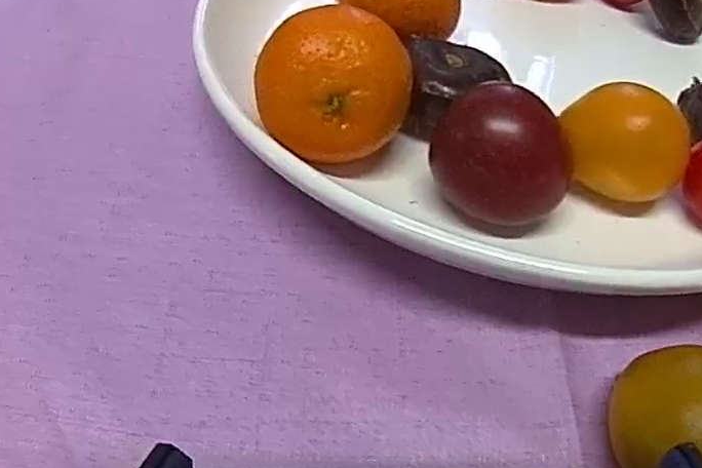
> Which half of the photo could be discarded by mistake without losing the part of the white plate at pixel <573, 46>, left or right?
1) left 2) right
1)
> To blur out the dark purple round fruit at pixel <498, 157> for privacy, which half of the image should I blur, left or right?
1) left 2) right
2)
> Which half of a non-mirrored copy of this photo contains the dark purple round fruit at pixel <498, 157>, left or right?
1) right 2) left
1)
